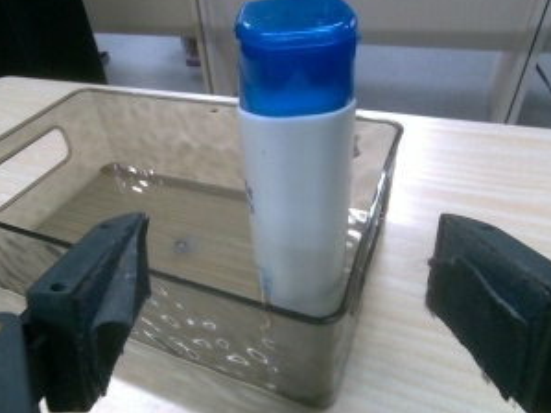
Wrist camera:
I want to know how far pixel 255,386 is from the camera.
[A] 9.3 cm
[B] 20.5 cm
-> [B]
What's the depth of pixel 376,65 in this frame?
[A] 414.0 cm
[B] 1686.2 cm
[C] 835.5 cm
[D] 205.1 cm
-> [D]
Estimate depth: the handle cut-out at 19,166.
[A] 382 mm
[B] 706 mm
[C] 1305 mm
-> [A]
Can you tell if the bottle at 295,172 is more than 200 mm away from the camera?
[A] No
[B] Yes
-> [A]
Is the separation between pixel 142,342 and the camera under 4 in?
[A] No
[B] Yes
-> [A]
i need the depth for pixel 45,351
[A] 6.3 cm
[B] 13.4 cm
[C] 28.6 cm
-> [A]
